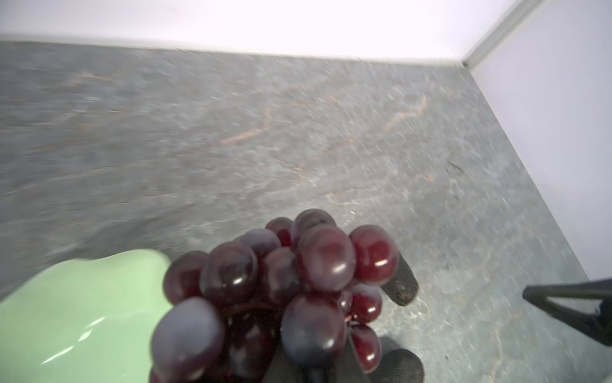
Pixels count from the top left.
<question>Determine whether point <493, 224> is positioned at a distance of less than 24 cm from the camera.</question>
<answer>no</answer>
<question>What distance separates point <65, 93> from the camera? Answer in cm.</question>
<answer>32.2 cm</answer>
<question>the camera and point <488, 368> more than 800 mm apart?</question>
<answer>no</answer>
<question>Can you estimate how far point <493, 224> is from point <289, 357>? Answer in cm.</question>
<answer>54.1 cm</answer>
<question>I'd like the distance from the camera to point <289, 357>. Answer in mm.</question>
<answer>62 mm</answer>
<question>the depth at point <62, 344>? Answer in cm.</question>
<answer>21.3 cm</answer>
